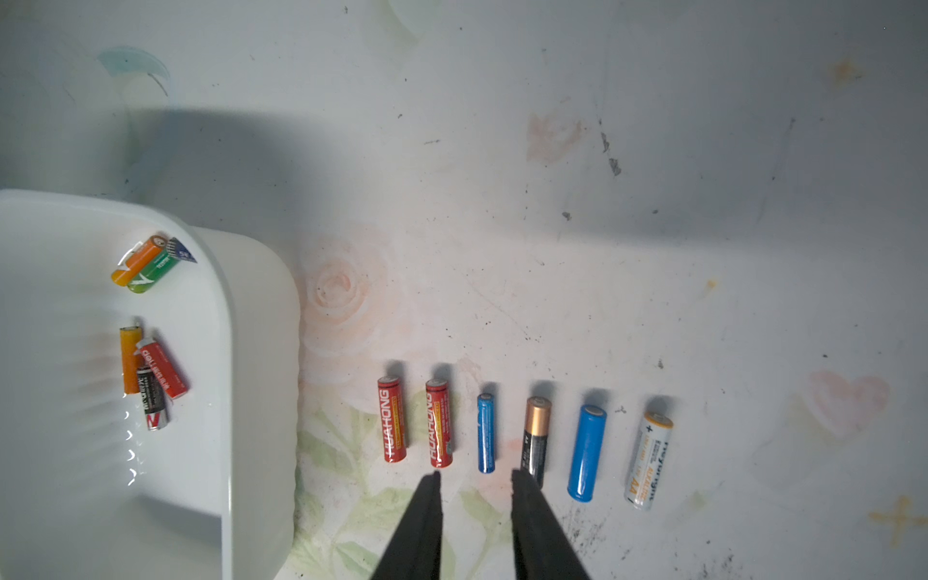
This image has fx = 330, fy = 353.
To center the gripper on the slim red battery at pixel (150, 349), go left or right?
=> Looks like left.
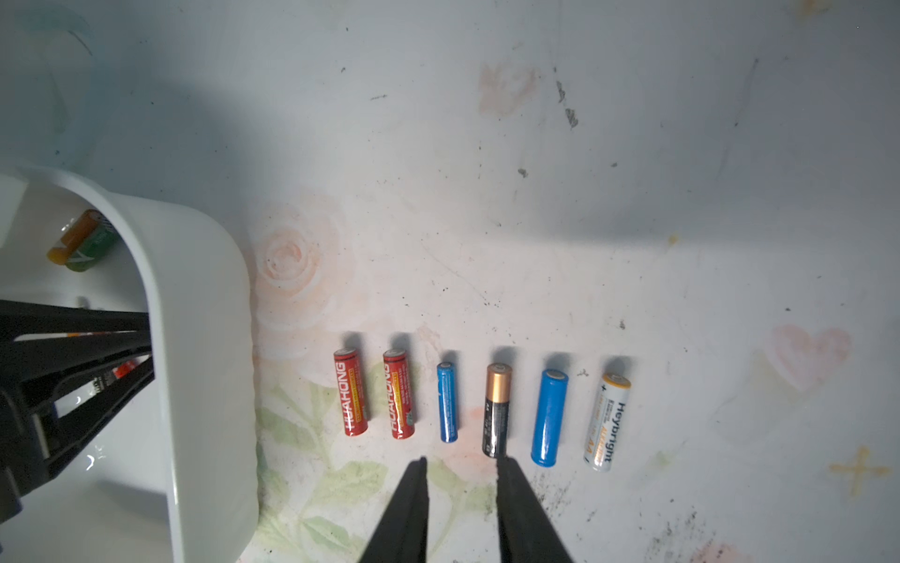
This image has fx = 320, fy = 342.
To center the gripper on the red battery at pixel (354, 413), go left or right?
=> Looks like left.
